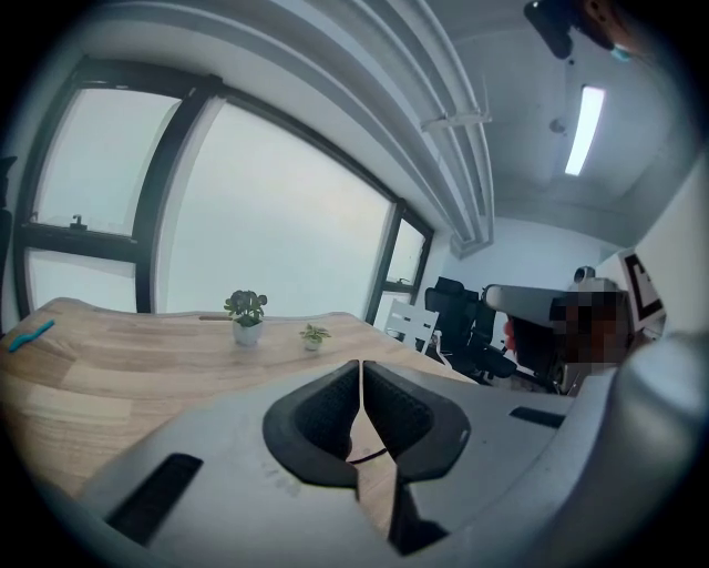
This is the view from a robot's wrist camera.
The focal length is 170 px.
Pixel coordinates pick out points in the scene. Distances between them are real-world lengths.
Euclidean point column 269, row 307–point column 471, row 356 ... 197.6 cm
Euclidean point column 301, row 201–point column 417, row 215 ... 138.8 cm
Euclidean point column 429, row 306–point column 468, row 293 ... 87.4 cm
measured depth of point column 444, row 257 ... 212.3 cm
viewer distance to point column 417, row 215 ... 183.6 cm
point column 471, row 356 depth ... 151.7 cm
